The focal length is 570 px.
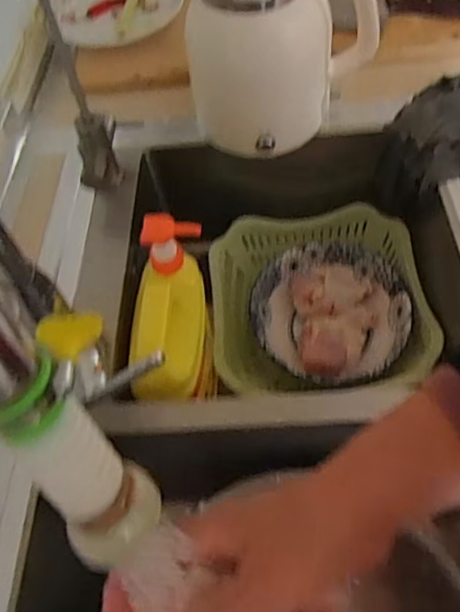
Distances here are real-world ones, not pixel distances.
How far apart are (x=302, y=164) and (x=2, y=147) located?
379mm

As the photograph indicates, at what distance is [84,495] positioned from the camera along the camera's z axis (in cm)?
24.9

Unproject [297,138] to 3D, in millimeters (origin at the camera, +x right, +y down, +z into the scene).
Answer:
(77, -191, 624)

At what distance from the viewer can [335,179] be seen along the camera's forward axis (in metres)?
0.77

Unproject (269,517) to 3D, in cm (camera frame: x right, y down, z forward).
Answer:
(2.1, 10.6, 31.9)

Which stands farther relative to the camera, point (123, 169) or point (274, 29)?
point (123, 169)

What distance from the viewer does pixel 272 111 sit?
59.7cm

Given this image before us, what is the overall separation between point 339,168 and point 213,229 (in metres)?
0.19

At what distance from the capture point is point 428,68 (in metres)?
0.70

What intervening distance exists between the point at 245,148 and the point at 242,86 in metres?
0.08

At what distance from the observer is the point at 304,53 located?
56.4 cm

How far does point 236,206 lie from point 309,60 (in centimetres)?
24.7

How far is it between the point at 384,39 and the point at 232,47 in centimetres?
27.9

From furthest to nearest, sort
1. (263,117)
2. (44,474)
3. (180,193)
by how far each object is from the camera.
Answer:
(180,193) > (263,117) > (44,474)

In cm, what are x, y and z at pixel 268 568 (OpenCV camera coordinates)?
(2.0, 13.0, 31.9)

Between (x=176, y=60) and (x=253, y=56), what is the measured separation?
0.537ft

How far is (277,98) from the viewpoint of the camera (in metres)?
0.59

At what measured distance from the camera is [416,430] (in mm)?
315

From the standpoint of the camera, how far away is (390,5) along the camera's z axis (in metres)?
0.72

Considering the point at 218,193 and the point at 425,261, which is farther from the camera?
the point at 218,193

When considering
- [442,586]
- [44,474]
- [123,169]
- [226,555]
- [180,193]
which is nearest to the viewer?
[44,474]

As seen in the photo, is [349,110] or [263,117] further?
[349,110]

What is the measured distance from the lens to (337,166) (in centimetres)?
75.3
